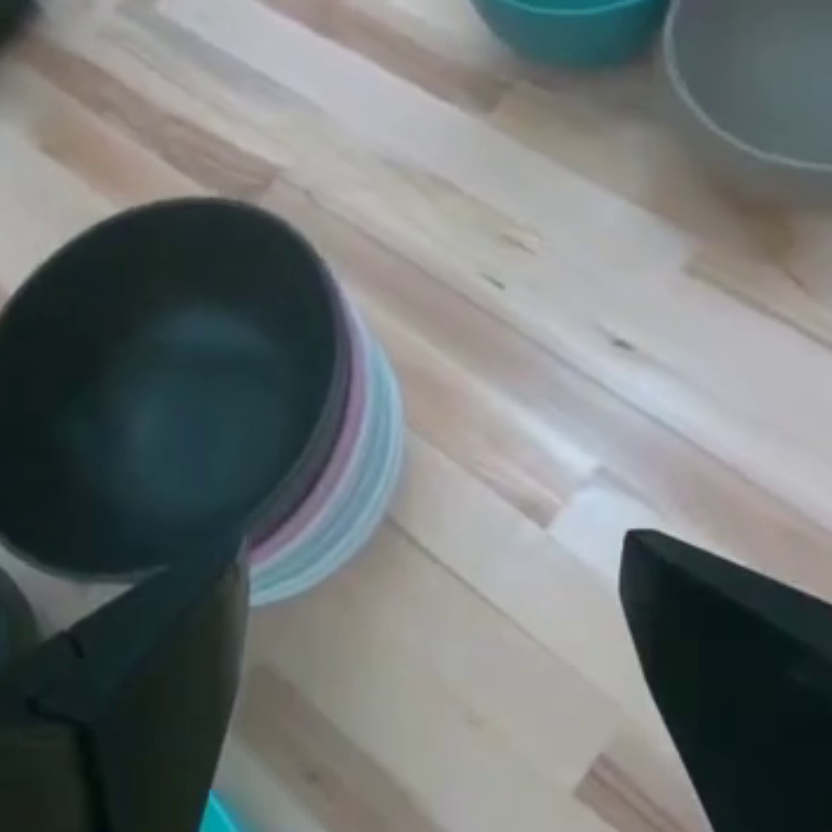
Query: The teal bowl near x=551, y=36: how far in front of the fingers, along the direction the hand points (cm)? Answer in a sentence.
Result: The forward offset of the teal bowl near x=551, y=36 from the gripper's fingertips along the tool axis is 35.2 cm.
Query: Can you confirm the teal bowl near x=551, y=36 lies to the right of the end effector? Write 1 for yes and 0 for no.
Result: 1
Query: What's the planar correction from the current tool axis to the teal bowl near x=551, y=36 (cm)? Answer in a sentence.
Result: Aligning the claw with the teal bowl near x=551, y=36 in the gripper's own frame takes 8.9 cm right and 10.8 cm up.
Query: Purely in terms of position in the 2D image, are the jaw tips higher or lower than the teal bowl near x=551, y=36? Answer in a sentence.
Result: In the 2D image, the jaw tips appear lower than the teal bowl near x=551, y=36.
